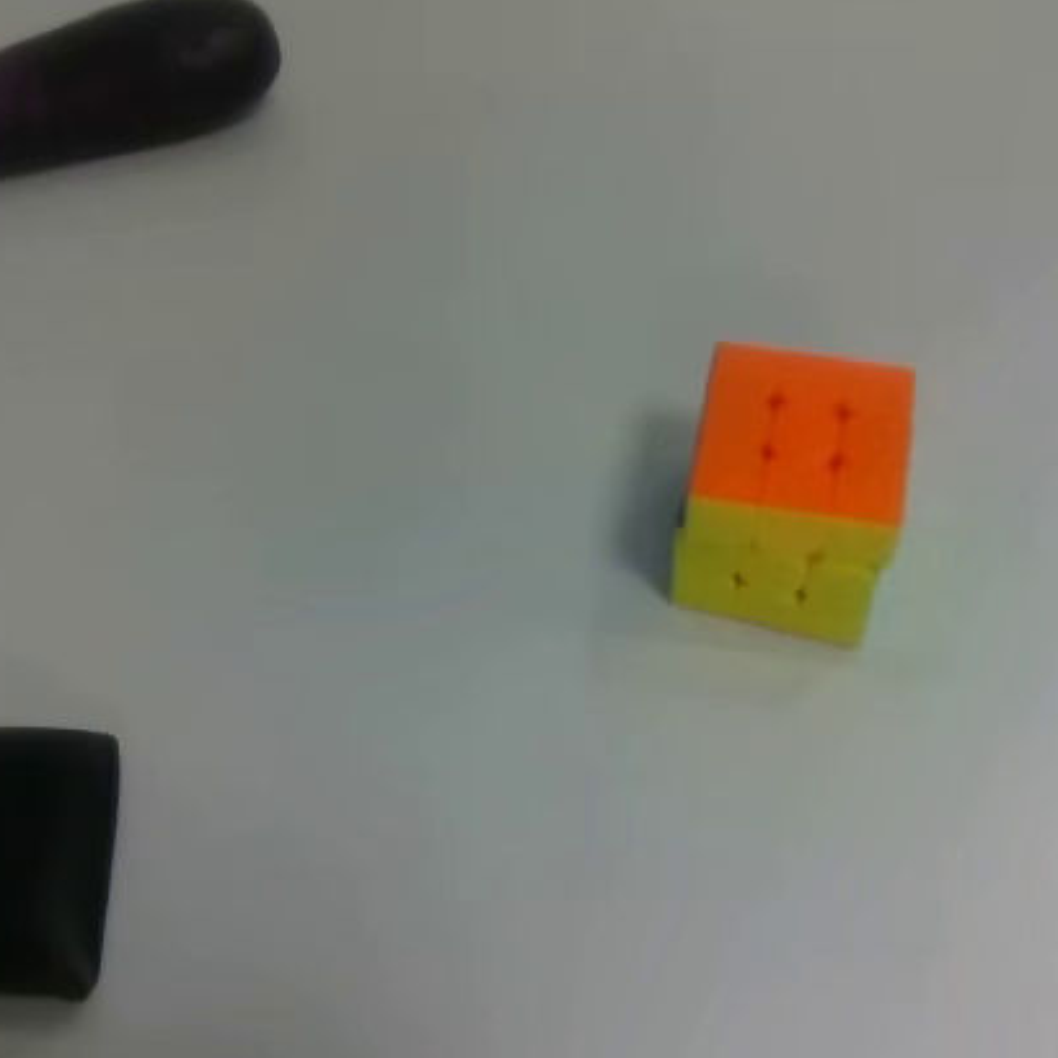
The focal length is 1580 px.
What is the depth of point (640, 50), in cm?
55.8
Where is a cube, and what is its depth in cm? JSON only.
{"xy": [795, 513], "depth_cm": 38.3}
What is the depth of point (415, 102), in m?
0.545
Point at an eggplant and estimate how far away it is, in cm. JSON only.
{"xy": [151, 73], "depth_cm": 50.5}
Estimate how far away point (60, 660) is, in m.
0.423
